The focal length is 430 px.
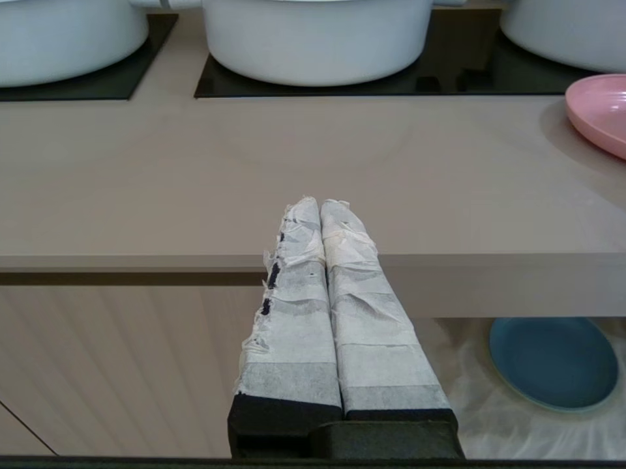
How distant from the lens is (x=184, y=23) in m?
0.71

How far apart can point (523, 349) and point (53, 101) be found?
31.88 inches

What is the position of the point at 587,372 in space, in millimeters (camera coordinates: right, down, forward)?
(446, 226, 717)

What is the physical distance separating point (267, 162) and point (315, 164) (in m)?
0.05

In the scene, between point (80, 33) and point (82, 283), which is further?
point (80, 33)

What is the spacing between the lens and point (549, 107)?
515 mm

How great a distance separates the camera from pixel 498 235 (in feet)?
1.15

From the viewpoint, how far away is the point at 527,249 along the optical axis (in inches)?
13.38

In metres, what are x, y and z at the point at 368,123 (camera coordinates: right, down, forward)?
(0.061, -0.124, 0.480)

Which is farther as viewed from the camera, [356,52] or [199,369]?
[356,52]

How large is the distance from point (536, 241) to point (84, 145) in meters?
0.44

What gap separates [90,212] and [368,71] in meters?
0.36

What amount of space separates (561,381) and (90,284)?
724 mm

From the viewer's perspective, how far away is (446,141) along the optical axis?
456 mm

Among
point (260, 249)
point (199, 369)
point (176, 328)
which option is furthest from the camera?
point (199, 369)

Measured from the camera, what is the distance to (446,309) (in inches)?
15.22

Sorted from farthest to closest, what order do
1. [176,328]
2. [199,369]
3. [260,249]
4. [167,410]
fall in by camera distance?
[167,410]
[199,369]
[176,328]
[260,249]

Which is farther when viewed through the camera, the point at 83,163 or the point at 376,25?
the point at 376,25

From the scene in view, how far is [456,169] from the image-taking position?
16.46 inches

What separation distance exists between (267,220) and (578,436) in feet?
2.08

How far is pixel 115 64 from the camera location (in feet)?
1.89

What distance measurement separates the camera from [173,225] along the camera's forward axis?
1.127 feet

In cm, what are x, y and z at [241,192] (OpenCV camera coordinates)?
(-6.5, -3.8, 38.0)
